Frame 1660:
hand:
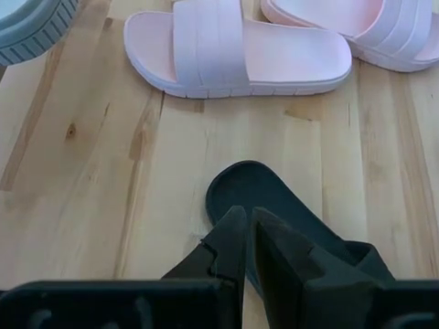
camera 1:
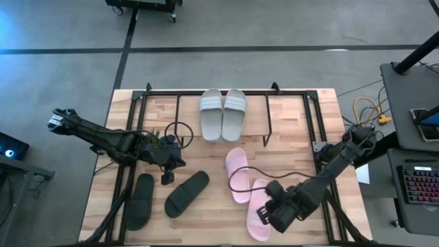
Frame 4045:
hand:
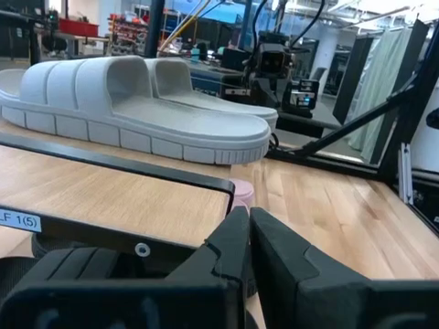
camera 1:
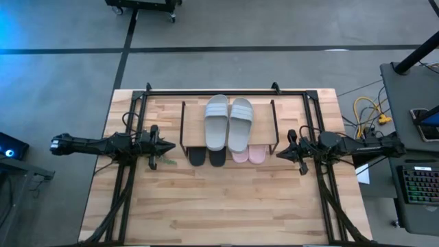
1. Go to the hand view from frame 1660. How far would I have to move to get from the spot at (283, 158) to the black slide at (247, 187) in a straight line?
66mm
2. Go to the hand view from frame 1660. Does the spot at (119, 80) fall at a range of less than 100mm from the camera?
No
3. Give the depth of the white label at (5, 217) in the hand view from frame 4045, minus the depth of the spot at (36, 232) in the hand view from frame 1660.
-127mm
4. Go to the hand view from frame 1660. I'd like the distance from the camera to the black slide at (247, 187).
269mm
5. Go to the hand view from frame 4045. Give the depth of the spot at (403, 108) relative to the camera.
579mm
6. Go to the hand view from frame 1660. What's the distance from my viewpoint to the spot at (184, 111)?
319mm
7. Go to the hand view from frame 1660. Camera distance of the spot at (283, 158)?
312mm
